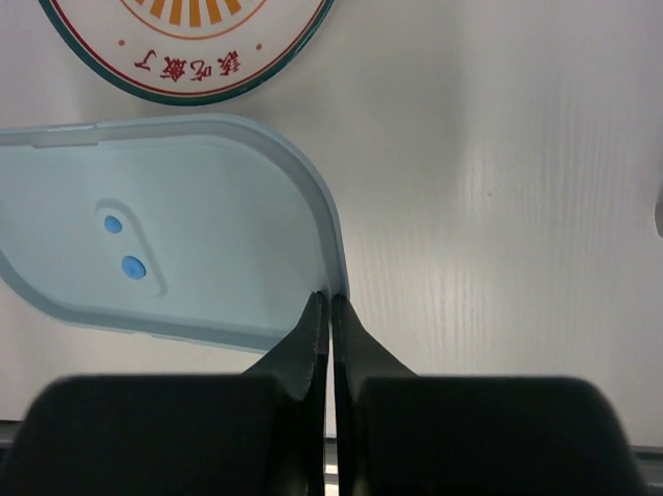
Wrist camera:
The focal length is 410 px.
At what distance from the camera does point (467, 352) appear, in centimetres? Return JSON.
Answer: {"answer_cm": 26.4}
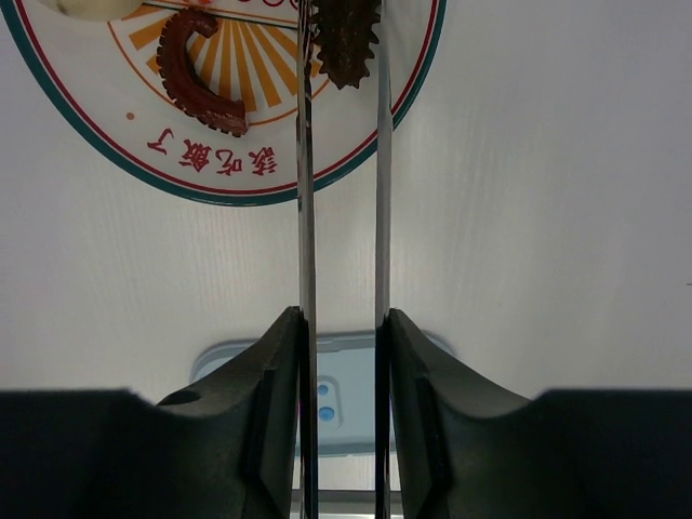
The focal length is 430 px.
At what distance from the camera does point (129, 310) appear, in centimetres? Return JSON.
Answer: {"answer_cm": 27.7}
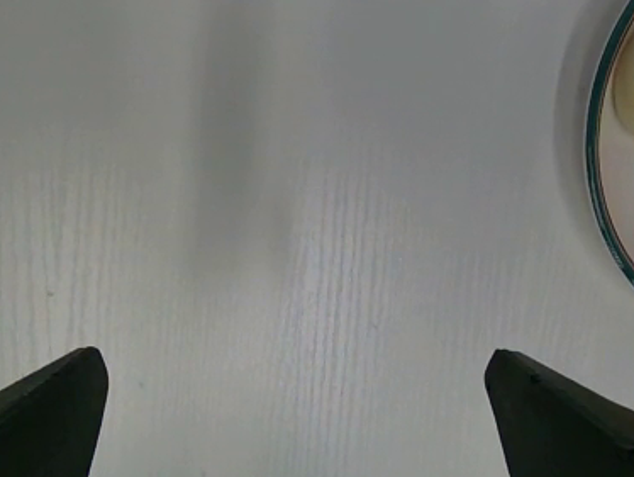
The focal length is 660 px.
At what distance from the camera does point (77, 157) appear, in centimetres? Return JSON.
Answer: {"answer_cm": 28.1}
